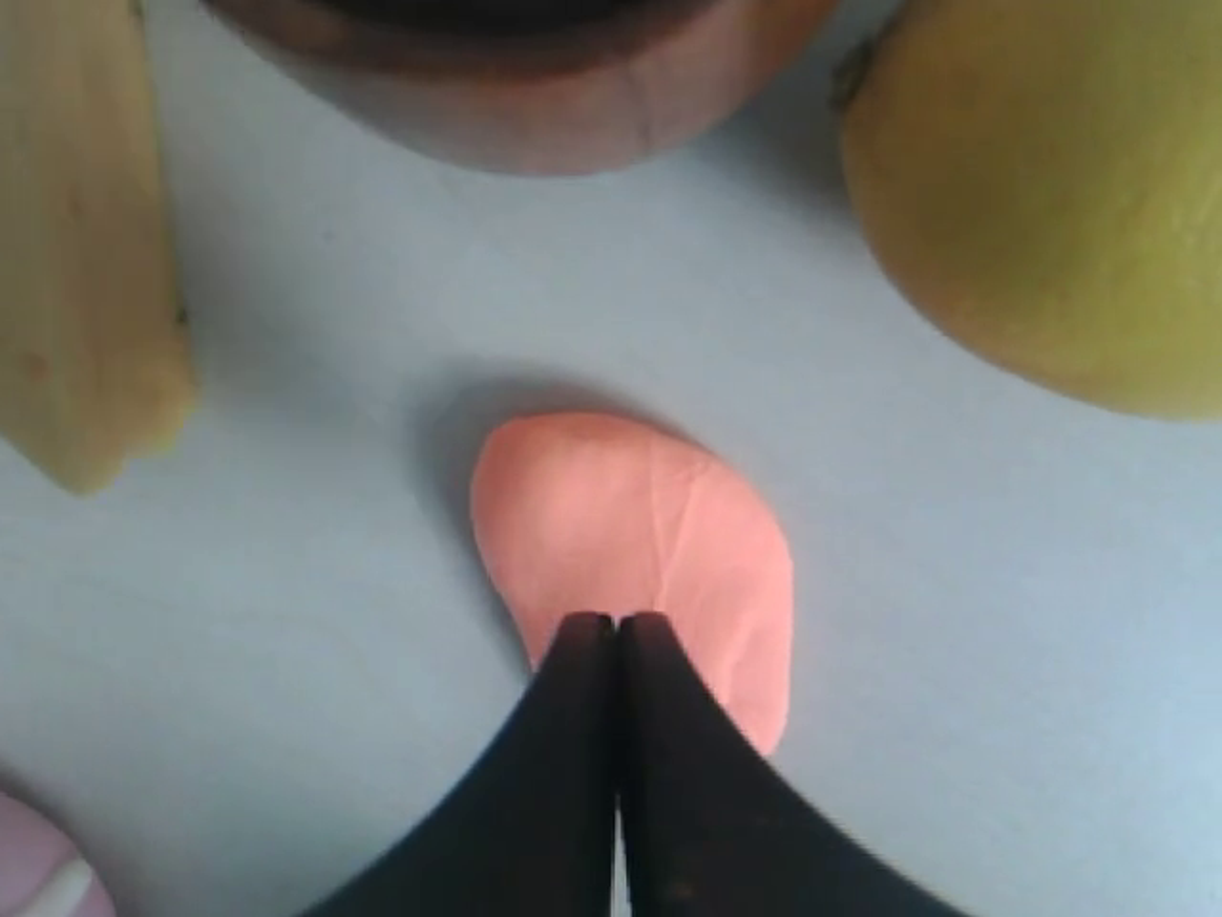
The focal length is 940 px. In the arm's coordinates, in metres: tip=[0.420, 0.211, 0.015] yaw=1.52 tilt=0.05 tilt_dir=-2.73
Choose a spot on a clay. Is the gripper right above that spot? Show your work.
Clay: pixel (604, 514)
Going straight down, the gripper lands at: (620, 589)
Gap right in the image ~ -0.003 m
Gap up in the image ~ 0.011 m
Image right, in the arm's axes = (cos(yaw), sin(yaw)) = (cos(1.52), sin(1.52)) = (0.051, 0.999)
Image up, in the arm's axes = (-sin(yaw), cos(yaw)) = (-0.999, 0.051)
Move = gap right * image right + gap up * image up = -0.003 * (0.051, 0.999) + 0.011 * (-0.999, 0.051) = (-0.011, -0.002) m
New position = tip + move = (0.420, 0.211) + (-0.011, -0.002) = (0.409, 0.209) m
Distance to move = sqrt((-0.011)**2 + (-0.002)**2) = 0.011 m
Lined up (within 0.02 m)? 0.011 < 0.02, so yes
